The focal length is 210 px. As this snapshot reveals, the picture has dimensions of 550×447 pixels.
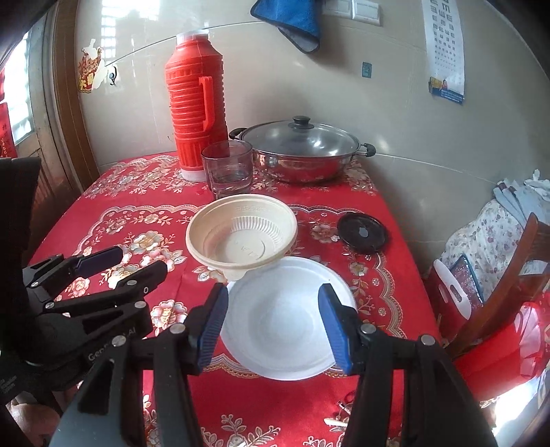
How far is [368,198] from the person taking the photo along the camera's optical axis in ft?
1.291

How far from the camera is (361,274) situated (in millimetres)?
264

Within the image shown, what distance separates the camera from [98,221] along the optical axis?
35.9cm

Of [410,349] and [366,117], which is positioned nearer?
[410,349]

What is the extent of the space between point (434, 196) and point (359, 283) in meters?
0.706

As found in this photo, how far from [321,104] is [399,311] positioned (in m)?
0.544

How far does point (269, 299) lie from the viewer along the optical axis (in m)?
0.233

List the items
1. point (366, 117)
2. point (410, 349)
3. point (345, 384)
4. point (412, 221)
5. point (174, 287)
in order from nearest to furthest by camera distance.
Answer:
point (410, 349) → point (345, 384) → point (174, 287) → point (366, 117) → point (412, 221)

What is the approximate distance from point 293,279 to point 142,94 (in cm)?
70.8

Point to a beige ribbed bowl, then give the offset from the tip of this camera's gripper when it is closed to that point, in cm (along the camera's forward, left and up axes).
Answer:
[240,234], offset (19.6, 5.1, 3.4)

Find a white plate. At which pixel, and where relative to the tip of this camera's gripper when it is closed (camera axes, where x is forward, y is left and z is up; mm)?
(288, 319), offset (93, -17, -61)

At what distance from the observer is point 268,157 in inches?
15.60

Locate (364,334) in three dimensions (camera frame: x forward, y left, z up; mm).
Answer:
(73, -37, -41)

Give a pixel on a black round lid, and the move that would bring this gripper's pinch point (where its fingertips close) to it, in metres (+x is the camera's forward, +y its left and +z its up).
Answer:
(362, 232), offset (0.179, -0.138, 0.037)

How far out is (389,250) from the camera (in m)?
0.294

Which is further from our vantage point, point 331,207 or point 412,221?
point 412,221

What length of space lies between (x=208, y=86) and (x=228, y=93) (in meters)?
0.248

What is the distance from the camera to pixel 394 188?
665 millimetres

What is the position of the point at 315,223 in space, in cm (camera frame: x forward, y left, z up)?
(34.2, -7.0, 1.6)

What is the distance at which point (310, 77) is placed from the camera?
0.458m
